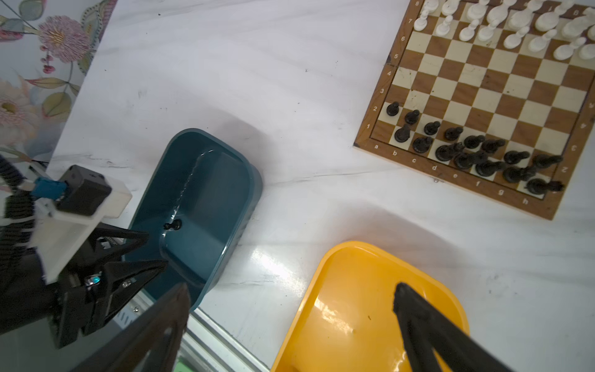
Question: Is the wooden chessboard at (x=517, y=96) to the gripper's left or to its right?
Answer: right

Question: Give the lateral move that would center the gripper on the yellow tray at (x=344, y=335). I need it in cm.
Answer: 7.9 cm right

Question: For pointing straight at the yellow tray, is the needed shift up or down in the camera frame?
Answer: down

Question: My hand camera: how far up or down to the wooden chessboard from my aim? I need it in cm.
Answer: 5.4 cm up

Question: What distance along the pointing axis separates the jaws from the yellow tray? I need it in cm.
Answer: 10.6 cm

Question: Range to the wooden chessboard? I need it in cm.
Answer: 25.6 cm

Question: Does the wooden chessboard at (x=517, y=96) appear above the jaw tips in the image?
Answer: yes

